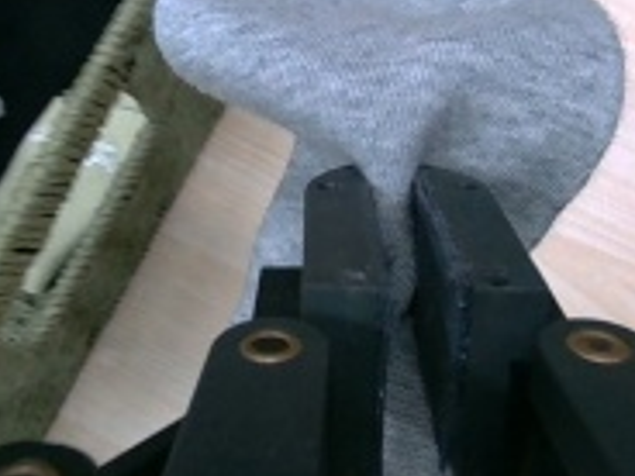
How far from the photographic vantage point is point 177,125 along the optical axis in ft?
0.846

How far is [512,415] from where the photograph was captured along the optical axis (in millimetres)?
82

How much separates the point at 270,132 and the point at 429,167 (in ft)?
0.607

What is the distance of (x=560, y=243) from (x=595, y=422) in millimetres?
246

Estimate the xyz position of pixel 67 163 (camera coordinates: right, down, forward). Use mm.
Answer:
(-64, -19, 193)

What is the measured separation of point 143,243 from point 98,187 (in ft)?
0.089

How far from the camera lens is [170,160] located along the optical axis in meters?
0.271

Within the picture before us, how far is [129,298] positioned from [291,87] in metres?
0.191

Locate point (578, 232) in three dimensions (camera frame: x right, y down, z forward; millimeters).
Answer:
(103, -2, 297)

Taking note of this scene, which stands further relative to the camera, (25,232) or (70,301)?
(70,301)

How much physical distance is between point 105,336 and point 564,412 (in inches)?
10.18

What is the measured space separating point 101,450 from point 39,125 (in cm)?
12.7

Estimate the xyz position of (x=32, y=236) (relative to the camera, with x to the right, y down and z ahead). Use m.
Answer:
(-0.073, -0.001, 0.194)

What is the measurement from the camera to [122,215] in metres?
0.248

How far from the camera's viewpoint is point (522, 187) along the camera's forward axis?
14.8 centimetres

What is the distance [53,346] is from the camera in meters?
0.250

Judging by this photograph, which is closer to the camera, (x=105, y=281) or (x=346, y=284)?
(x=346, y=284)

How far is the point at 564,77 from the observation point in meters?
0.137

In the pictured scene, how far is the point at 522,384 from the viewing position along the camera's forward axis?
81mm

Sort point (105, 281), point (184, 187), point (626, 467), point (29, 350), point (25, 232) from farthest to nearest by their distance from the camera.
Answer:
point (184, 187), point (105, 281), point (29, 350), point (25, 232), point (626, 467)

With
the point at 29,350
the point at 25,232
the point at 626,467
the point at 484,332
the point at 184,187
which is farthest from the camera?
the point at 184,187

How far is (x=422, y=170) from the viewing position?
0.125m

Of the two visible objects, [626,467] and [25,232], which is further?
[25,232]
